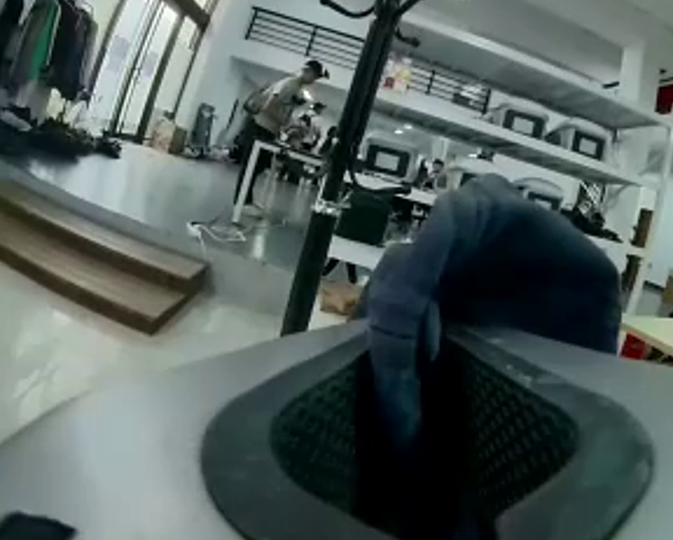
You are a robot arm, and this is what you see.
How far do you reckon the coat rack seen at <375, 54> is from pixel <174, 45>?
[A] 5.60 m
[B] 3.79 m
[C] 8.28 m
-> [A]
If you measured from the camera, would pixel <272, 260> or the coat rack seen at <375, 54> be closer?
[A] pixel <272, 260>
[B] the coat rack seen at <375, 54>
-> [B]
What is the direct line distance between pixel <293, 57> and pixel <274, 277>?
[A] 5.00 m
[B] 7.83 m
-> [A]
